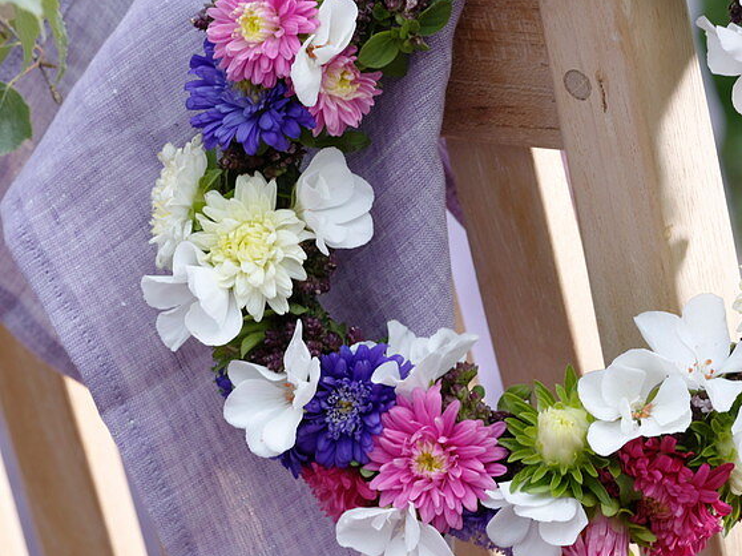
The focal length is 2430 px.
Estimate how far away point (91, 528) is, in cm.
113.8
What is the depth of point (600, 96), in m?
0.839
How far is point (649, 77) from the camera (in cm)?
83.4
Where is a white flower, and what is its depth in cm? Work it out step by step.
Pixel: (251, 245)
Edges: (237, 176), (279, 315)
Size in pixels = √((279 - 237)² + (315 - 176)²) = 145 px
True size ≈ 5.2 cm
Depth = focal length × true size / size in pixels = 2430 × 5.2 / 145 = 87.1 cm
